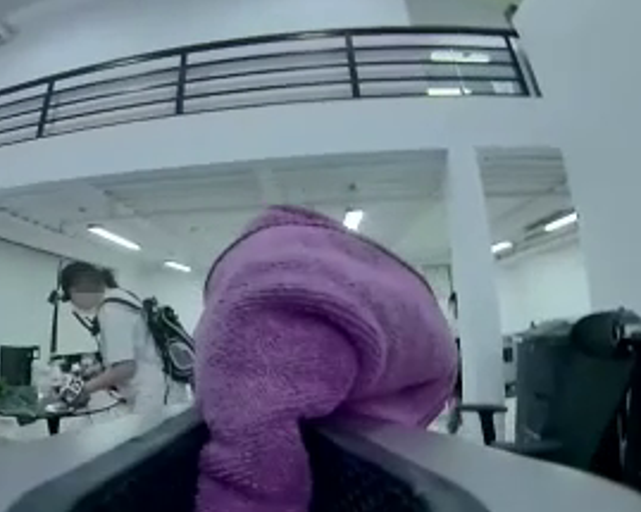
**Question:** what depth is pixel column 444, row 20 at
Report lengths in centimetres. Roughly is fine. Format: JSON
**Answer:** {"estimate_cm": 426}

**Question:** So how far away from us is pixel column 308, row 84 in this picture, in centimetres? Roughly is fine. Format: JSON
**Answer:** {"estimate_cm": 282}

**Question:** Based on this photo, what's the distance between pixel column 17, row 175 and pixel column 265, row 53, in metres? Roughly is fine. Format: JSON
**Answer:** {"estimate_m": 2.56}

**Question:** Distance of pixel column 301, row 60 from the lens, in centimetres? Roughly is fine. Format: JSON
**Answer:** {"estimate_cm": 289}

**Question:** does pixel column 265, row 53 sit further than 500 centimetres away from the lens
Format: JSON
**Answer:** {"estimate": false}

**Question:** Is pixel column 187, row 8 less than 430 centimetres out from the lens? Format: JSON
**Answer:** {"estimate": true}

